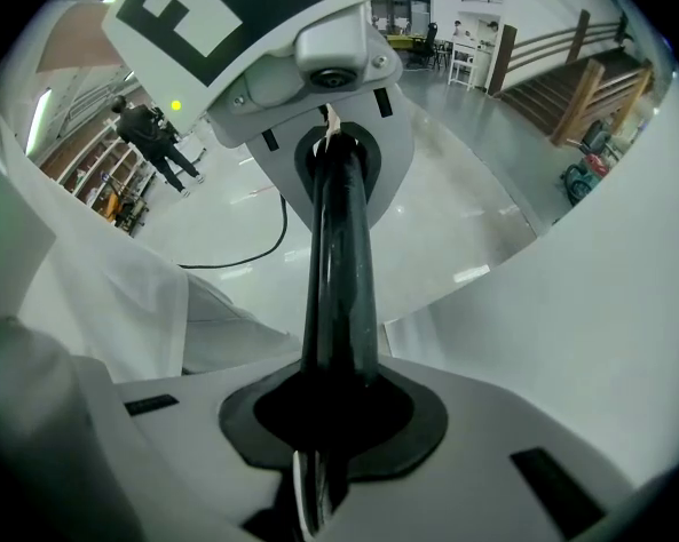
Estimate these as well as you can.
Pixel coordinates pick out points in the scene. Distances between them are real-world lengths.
A straight line from pixel (395, 300) to pixel (269, 148) would be 106 centimetres long.
In this image, pixel (182, 197) is behind pixel (426, 186) by roughly 54 centimetres.
Of pixel (427, 245) and pixel (371, 150), the one nearer the lens is pixel (371, 150).
The 3D distance between pixel (427, 245) and pixel (371, 150) comes to 121 centimetres.
Comparing how far pixel (269, 148) and pixel (418, 273) are from the camera, the farther is pixel (418, 273).
